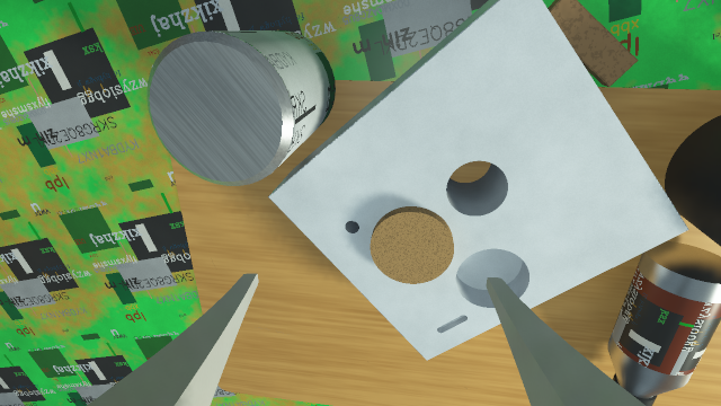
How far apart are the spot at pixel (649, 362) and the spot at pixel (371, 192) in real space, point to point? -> 24 cm
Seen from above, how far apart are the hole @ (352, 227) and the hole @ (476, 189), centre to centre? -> 8 cm
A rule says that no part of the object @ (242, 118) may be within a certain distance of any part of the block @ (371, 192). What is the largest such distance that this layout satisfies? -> 1 cm
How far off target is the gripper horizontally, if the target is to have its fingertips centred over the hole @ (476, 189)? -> 5 cm
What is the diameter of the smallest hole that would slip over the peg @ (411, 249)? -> 5 cm
